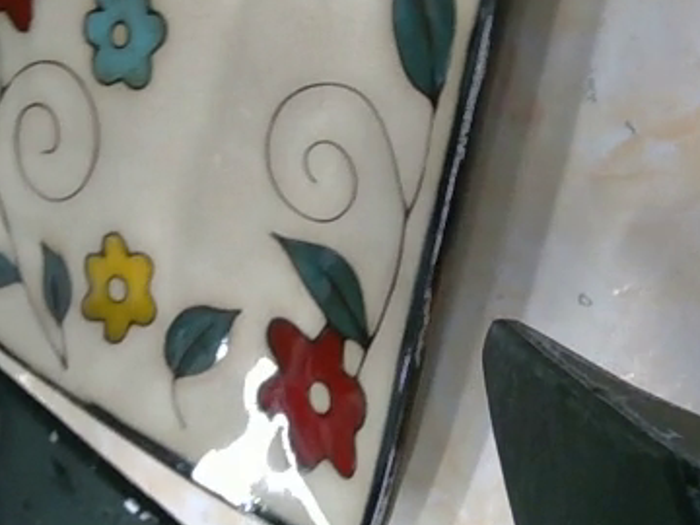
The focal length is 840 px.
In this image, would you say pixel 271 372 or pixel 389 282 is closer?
pixel 389 282

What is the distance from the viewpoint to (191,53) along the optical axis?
0.761 ft

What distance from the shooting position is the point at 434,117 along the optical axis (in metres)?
0.186

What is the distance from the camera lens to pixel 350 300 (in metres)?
0.210

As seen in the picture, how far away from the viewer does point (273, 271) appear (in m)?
0.229

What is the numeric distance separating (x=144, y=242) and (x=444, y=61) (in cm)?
11.6

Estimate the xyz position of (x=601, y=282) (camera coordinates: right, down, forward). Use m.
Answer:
(0.055, 0.004, 0.192)

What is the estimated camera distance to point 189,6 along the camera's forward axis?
0.752 ft

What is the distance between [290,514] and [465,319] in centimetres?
7.3

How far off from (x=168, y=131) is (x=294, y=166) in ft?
0.153

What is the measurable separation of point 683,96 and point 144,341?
0.164 meters

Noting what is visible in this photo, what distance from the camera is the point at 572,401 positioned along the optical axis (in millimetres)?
114

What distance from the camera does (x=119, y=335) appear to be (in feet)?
0.862

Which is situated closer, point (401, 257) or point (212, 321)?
point (401, 257)

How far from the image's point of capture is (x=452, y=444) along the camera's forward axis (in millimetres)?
220

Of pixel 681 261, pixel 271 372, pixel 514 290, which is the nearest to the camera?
pixel 681 261

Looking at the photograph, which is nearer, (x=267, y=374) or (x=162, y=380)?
(x=267, y=374)

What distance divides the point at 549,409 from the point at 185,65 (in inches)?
6.07

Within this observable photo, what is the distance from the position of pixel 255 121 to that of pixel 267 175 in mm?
15

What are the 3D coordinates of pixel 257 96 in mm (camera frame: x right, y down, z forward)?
(-25, -45, 222)

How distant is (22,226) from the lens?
0.285 m

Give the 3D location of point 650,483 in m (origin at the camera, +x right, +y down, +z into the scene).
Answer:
(0.031, 0.023, 0.094)

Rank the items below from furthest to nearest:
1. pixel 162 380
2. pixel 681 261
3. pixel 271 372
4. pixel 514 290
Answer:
pixel 162 380
pixel 271 372
pixel 514 290
pixel 681 261
